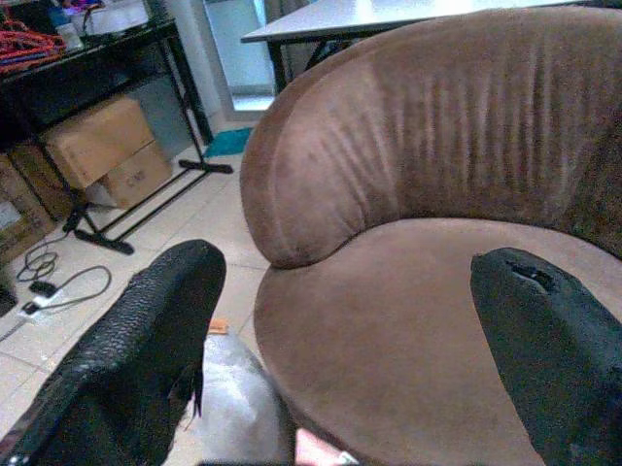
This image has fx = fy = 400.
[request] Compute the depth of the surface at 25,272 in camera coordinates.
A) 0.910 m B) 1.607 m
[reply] B)
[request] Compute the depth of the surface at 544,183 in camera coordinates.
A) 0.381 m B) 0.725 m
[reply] B)
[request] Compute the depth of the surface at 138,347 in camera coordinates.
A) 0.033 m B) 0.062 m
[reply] B)
